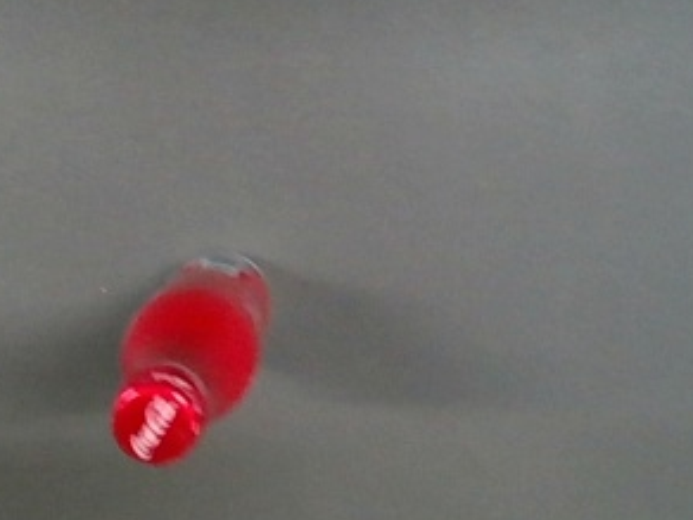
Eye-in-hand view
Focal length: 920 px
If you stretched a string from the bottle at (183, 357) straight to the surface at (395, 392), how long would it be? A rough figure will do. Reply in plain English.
The bottle at (183, 357) and the surface at (395, 392) are 19 centimeters apart.
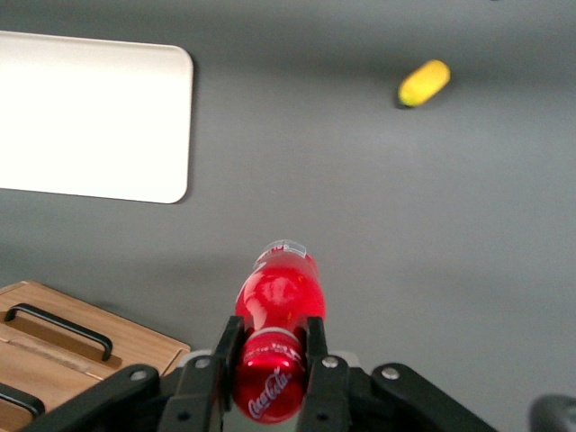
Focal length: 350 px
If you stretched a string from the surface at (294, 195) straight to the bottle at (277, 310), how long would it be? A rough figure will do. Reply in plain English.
The surface at (294, 195) and the bottle at (277, 310) are 47 centimeters apart.
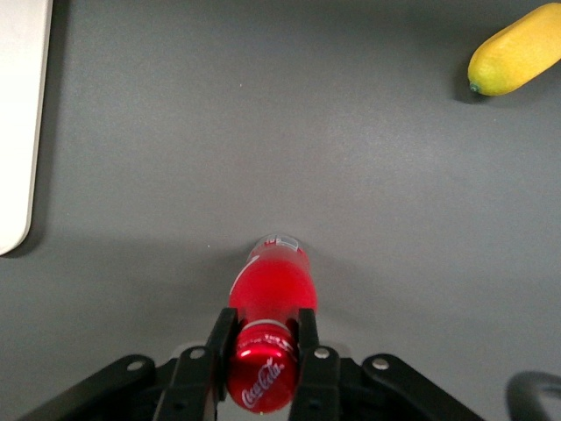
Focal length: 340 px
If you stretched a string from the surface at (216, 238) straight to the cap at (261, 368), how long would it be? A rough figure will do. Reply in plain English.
The surface at (216, 238) and the cap at (261, 368) are 19 centimeters apart.
